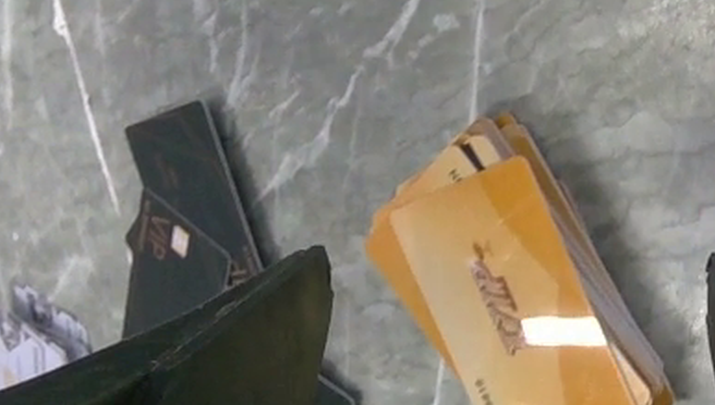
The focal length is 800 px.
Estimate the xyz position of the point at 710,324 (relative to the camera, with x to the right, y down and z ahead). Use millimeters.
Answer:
(63, 22, 136)

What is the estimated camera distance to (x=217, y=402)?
0.354 ft

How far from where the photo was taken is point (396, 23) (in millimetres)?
242

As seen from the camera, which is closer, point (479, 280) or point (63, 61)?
point (479, 280)

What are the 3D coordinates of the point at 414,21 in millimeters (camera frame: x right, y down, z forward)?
(17, -53, 237)

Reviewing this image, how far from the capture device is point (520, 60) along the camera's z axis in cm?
21.5

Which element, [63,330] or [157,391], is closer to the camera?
[157,391]

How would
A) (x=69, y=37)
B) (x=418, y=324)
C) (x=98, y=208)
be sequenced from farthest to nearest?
(x=98, y=208), (x=69, y=37), (x=418, y=324)

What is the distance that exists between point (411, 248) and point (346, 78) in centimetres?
6.1

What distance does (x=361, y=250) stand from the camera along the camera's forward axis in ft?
0.923

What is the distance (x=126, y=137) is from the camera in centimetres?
34.6

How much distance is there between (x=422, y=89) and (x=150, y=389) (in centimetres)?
16.4

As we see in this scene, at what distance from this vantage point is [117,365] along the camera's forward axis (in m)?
0.102

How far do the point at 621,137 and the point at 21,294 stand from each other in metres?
0.364

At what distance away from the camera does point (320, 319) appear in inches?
5.96

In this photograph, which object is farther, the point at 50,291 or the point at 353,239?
the point at 50,291

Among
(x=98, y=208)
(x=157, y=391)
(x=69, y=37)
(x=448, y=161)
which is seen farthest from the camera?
(x=98, y=208)

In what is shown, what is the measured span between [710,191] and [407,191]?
0.087 metres

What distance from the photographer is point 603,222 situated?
0.692ft

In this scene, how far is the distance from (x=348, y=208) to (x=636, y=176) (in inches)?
4.29

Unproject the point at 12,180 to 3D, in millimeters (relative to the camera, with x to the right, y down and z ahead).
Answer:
(-165, -12, 441)

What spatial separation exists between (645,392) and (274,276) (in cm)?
11.2

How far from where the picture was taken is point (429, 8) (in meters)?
0.232
